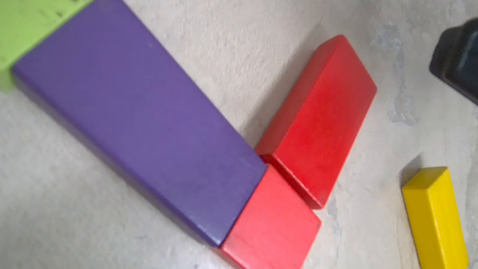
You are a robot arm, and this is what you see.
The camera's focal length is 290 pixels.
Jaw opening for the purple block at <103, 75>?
2.9 cm.
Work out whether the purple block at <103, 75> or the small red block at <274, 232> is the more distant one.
The small red block.
